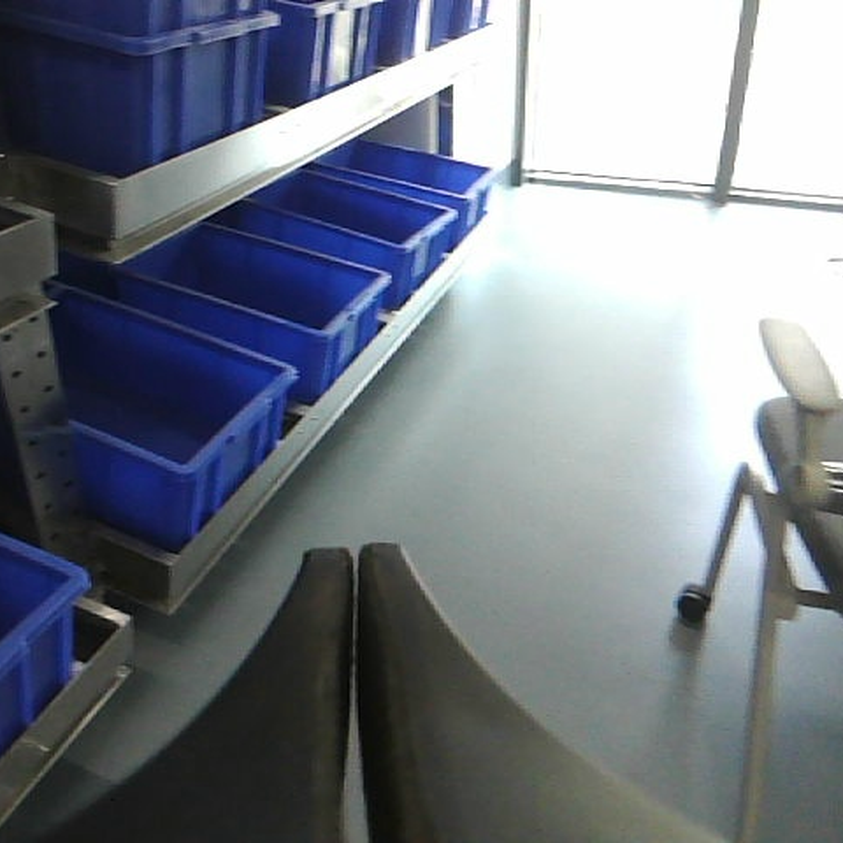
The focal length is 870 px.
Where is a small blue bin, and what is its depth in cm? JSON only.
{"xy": [97, 100], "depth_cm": 101.7}
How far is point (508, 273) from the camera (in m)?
2.905
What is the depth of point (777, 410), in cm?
114.1
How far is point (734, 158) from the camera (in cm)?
341.9
